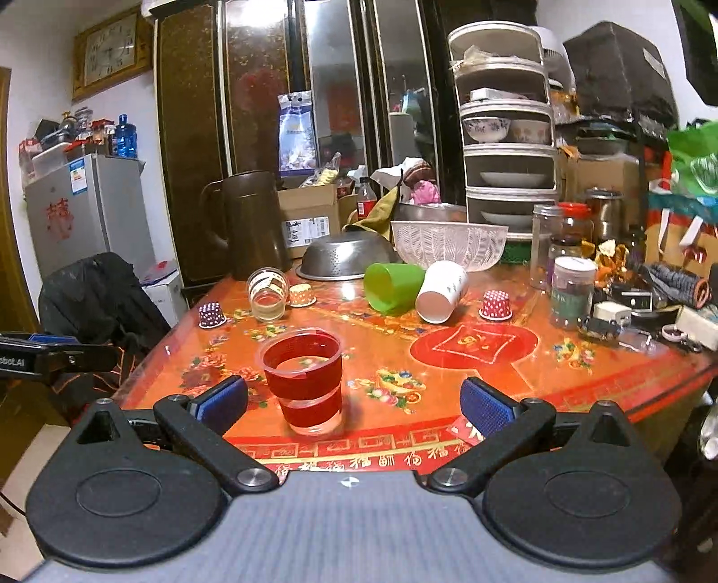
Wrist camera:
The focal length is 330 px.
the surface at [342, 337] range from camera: 45.1 centimetres.
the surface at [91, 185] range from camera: 107.8 centimetres.
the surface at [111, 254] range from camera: 104.4 centimetres.
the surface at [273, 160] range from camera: 124.4 centimetres.
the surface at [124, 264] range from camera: 106.6 centimetres.
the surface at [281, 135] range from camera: 118.2 centimetres.
